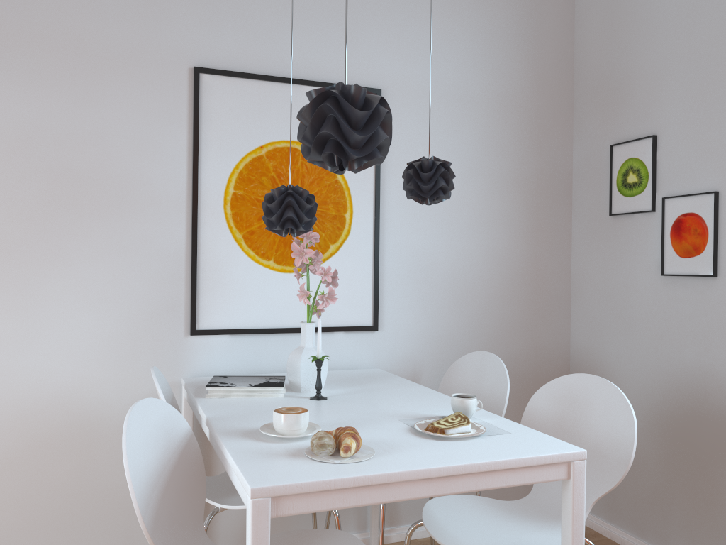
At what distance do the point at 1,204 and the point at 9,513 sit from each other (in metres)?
1.11

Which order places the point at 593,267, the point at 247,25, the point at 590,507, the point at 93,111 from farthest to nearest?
the point at 593,267 > the point at 247,25 > the point at 93,111 > the point at 590,507

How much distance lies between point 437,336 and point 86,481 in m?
1.55

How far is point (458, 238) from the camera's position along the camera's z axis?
289cm

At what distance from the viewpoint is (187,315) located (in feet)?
8.10

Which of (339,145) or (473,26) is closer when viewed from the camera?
(339,145)

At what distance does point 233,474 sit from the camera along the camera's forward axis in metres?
1.46

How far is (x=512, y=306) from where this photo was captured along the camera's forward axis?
3.00m

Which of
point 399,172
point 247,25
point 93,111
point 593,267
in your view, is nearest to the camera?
point 93,111

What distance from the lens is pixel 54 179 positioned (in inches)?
90.6

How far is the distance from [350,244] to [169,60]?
3.38 feet

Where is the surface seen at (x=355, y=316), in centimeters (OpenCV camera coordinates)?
(5, 22, 271)

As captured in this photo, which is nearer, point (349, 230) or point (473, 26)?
point (349, 230)

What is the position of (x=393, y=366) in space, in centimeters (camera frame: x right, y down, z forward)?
(22, 45, 278)

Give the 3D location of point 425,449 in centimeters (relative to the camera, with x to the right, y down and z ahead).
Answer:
(20, 45, 152)

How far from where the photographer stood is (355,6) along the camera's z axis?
2712mm

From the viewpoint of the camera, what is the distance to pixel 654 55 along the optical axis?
2659 millimetres

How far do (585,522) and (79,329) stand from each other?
2427 mm

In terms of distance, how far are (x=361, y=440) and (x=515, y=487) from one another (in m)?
1.73

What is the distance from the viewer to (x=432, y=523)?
185 centimetres

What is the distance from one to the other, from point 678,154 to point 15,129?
2.55 meters

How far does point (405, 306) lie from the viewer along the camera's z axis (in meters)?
2.80

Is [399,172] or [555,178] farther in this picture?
[555,178]
